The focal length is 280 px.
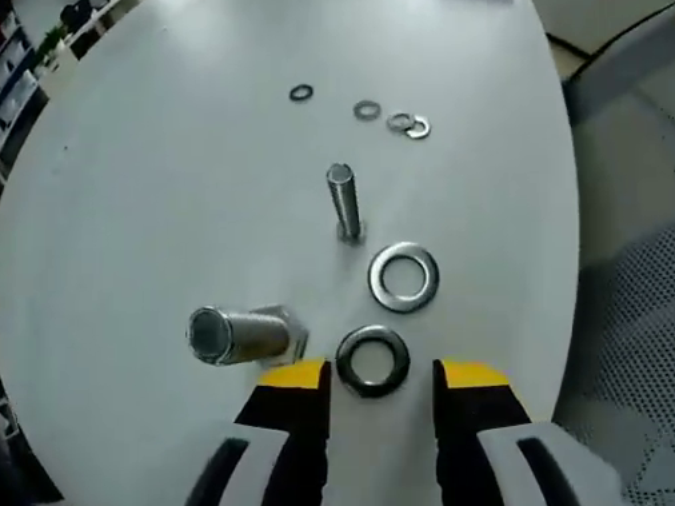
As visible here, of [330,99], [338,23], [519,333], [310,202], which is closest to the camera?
[519,333]

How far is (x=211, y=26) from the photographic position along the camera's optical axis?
26.7cm

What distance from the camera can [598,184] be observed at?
147 mm

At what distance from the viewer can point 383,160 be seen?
6.50 inches

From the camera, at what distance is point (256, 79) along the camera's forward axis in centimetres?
20.6

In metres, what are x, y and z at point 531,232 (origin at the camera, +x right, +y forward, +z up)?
(0.115, 0.140, 0.011)

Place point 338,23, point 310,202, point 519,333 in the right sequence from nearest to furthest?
point 519,333
point 310,202
point 338,23

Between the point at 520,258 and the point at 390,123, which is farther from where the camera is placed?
the point at 390,123

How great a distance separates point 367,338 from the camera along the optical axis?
0.449 ft

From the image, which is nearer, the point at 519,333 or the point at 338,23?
the point at 519,333

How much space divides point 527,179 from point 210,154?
224mm

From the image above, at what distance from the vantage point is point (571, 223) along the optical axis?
137 millimetres

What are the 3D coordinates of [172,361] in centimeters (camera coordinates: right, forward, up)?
(-10.4, 14.5, -6.7)

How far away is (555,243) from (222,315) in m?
0.179

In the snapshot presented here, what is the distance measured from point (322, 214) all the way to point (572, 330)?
175 mm

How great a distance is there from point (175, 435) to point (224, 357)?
0.123 meters

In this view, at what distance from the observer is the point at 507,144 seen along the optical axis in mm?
159

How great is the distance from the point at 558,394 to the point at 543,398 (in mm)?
11

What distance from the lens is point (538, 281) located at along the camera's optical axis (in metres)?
0.131

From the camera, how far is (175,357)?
5.74 inches

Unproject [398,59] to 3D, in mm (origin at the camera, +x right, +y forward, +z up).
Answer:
(46, 195, 164)

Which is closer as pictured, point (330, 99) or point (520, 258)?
point (520, 258)

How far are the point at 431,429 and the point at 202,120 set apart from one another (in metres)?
0.268
